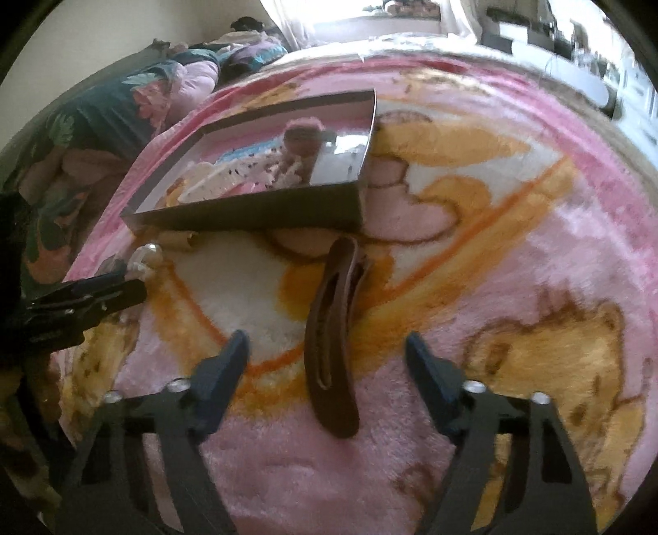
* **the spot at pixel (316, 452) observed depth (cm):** 10
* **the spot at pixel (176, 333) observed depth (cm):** 15
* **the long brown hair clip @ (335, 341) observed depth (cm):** 11
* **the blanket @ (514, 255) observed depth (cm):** 14
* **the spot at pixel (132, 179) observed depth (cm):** 40
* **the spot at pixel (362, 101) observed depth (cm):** 28
